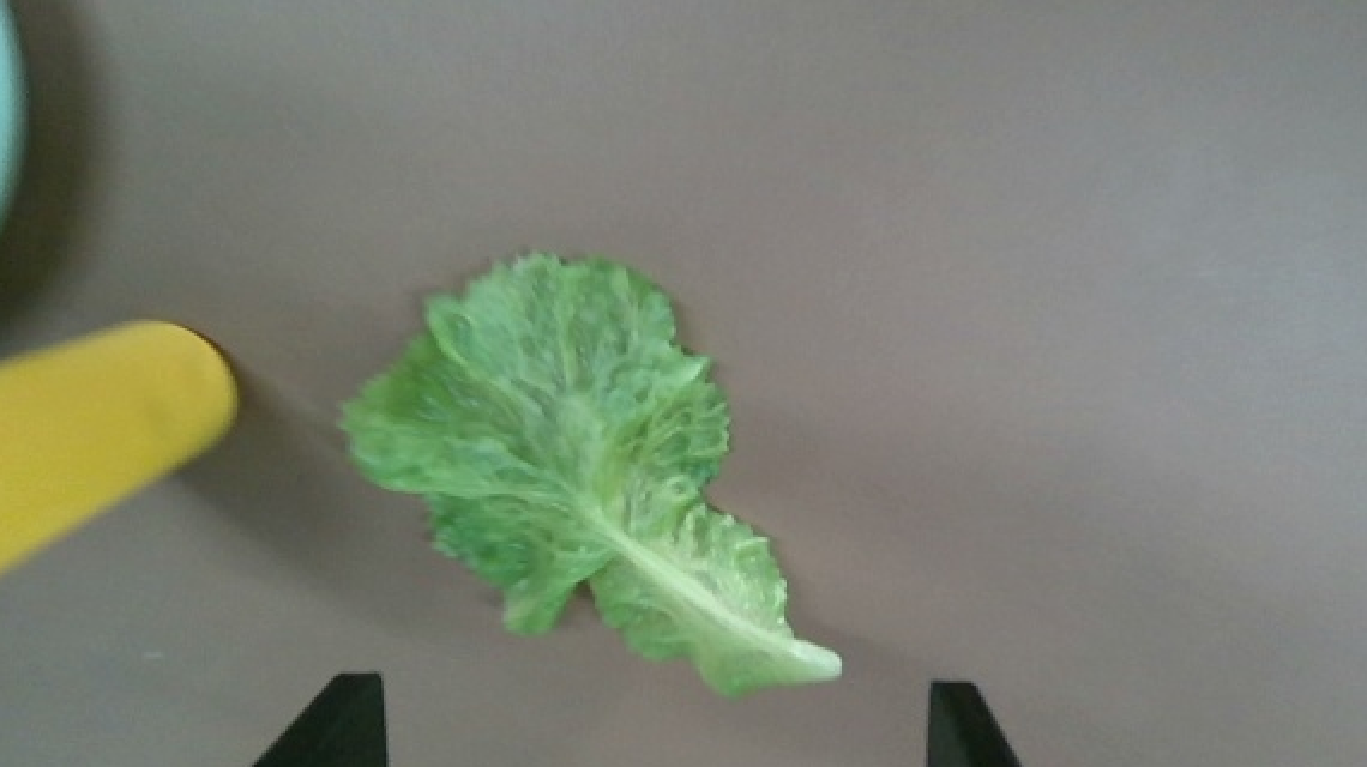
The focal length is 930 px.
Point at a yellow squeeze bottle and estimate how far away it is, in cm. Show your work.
Location: (82, 420)
Endpoints: (15, 359), (104, 507)
Size in the image = sqrt((104 - 15)^2 + (507 - 359)^2) = 173 px
True size ≈ 4.5 cm
Depth = focal length * true size / size in the image = 930 * 4.5 / 173 = 24.2 cm
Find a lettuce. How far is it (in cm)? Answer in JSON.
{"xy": [552, 420], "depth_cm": 29.6}
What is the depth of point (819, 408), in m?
0.31
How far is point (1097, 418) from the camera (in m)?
0.32
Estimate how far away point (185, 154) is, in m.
0.30
